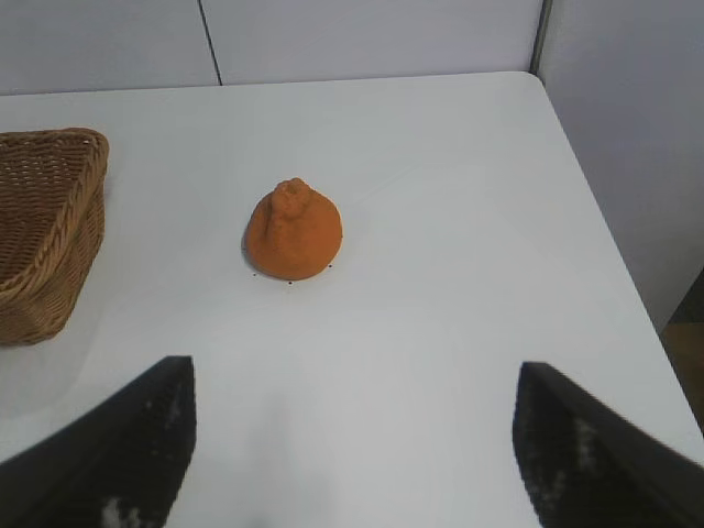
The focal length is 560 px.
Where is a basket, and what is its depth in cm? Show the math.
Pixel: (52, 169)
Edges: (54, 131), (54, 334)
Span in pixels = 334 - 131 = 203 px
Actual span ≈ 17.3 cm
Depth = focal length × actual span / span in pixels = 560 × 17.3 / 203 = 47.7 cm
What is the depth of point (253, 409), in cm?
39.1
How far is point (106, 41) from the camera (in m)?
0.661
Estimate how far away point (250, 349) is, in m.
0.426
